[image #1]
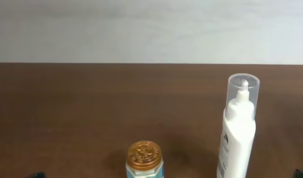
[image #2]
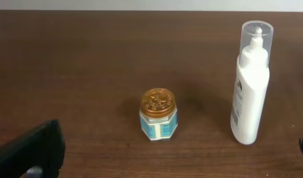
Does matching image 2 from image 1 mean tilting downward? Yes.
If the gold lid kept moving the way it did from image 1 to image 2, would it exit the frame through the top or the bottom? The top.
